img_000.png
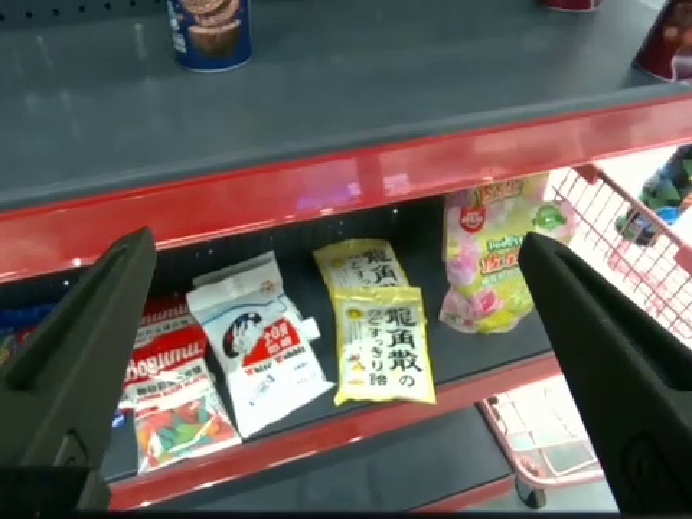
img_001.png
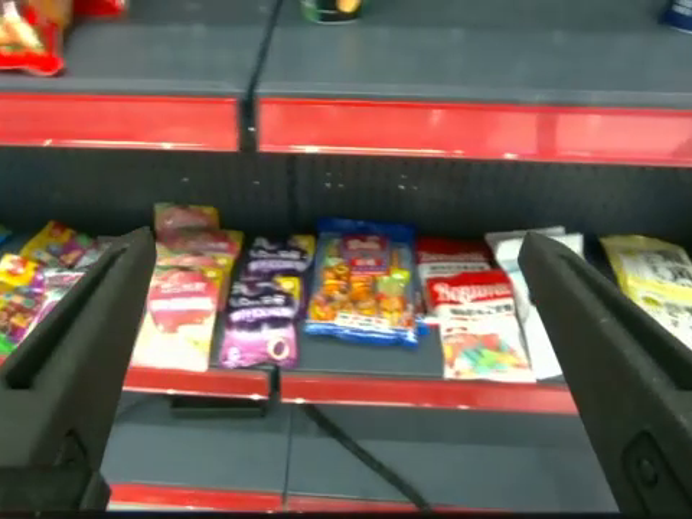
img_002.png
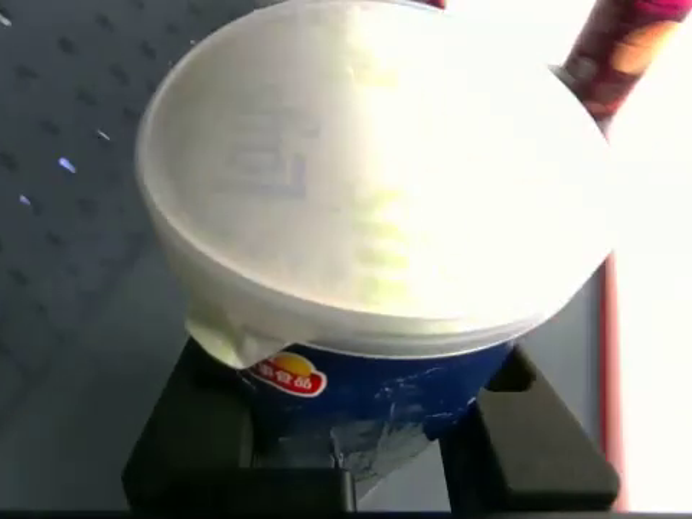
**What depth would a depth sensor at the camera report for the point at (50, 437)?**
219 millimeters

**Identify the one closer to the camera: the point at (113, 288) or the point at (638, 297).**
the point at (113, 288)

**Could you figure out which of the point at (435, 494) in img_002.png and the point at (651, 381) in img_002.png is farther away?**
the point at (651, 381) in img_002.png

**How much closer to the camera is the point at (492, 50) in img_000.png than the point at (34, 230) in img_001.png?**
393 millimeters

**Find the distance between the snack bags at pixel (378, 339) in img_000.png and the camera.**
673 millimeters

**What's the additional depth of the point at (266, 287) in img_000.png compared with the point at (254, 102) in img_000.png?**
344 millimeters

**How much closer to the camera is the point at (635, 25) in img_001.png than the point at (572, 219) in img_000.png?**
165 millimeters

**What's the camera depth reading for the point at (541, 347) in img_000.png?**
722 millimeters

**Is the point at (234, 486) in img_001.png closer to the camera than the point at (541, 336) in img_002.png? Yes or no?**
no

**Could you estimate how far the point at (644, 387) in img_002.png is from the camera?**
285 millimeters

